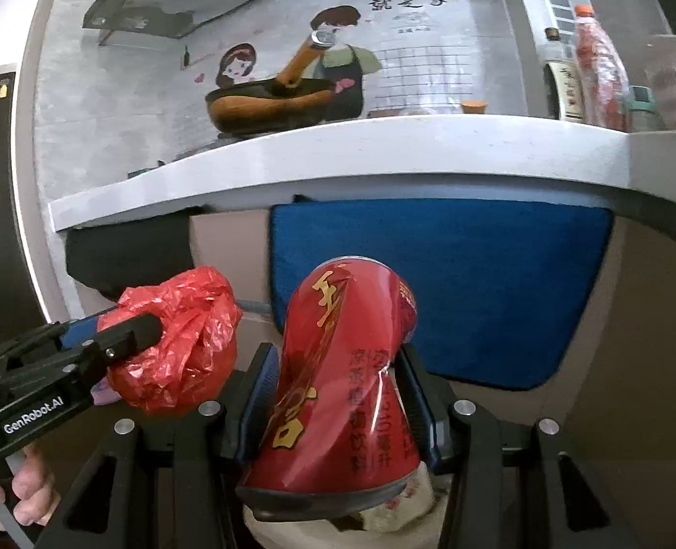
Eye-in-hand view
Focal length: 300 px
- The dented red can at 343,381 — depth? Say it as you would aloud.
- eighty-five millimetres
- Tell me how far into the scene the surface at 239,38 sits, measured from the camera. Say it as you would aloud.
- seven hundred ninety-four millimetres
- From where the camera stands, is the surface at 331,290 or the surface at 482,484 closer?
- the surface at 482,484
- For this image, determine the depth of the surface at 279,118. Say it as you would aloud.
- five hundred sixteen millimetres
